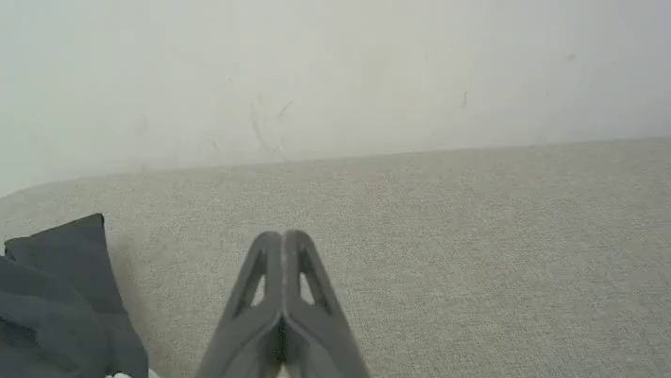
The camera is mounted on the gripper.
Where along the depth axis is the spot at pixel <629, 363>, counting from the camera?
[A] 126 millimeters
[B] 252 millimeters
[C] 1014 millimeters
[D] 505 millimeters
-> [B]
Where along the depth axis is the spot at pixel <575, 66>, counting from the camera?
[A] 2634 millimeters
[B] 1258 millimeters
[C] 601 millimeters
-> [C]
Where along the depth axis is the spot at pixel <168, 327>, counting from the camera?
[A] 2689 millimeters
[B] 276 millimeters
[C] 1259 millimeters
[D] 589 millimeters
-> [B]
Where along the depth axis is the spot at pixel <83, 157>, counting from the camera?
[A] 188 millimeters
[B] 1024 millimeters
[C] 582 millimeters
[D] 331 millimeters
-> [C]
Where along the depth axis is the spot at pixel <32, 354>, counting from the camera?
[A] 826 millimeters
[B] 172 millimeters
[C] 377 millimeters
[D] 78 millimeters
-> [B]
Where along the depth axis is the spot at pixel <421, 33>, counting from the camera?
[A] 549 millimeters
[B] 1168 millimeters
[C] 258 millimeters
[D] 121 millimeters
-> [A]
